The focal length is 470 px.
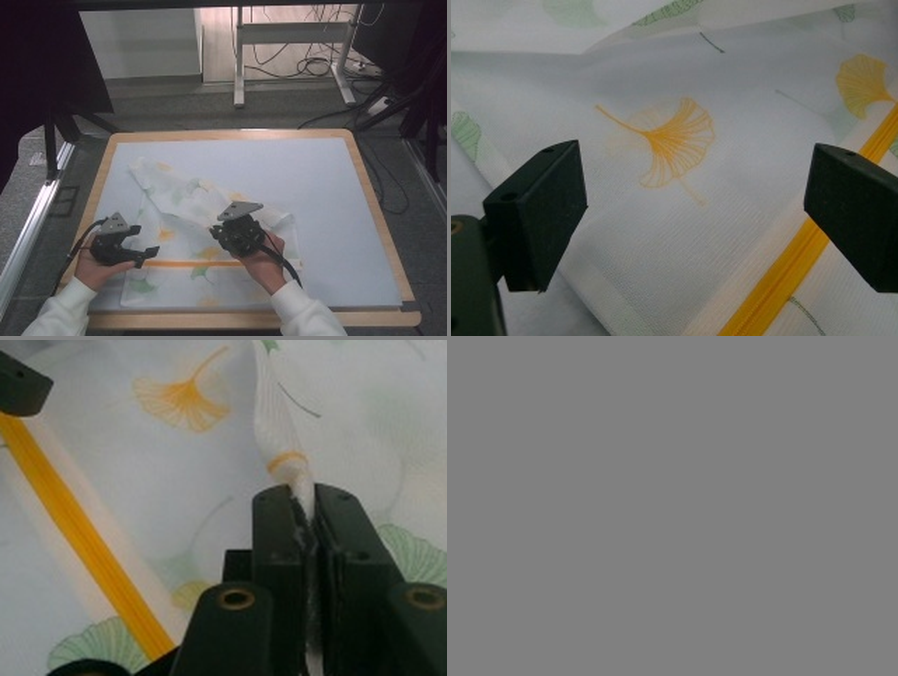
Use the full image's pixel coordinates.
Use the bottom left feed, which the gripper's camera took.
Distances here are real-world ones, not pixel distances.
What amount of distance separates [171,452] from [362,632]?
0.157 metres

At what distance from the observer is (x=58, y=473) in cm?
22.0

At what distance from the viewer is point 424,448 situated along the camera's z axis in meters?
0.206

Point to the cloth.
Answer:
(281, 443)

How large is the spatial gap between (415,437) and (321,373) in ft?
0.198

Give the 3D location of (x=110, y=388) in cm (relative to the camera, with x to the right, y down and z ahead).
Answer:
(-5.9, -6.3, 24.7)

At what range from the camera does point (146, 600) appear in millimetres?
185

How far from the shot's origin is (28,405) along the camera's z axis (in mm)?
182

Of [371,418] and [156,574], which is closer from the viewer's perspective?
[156,574]

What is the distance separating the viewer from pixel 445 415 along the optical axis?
0.704 feet

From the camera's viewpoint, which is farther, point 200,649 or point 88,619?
point 88,619

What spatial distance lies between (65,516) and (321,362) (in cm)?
14.9

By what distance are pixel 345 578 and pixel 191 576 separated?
0.115m

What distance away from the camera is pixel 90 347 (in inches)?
10.42

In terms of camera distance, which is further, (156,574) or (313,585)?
(156,574)

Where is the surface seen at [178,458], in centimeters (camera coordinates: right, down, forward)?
(-2.0, -2.3, 21.8)

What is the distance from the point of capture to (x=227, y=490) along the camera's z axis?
206mm

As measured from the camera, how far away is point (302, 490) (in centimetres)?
12.2
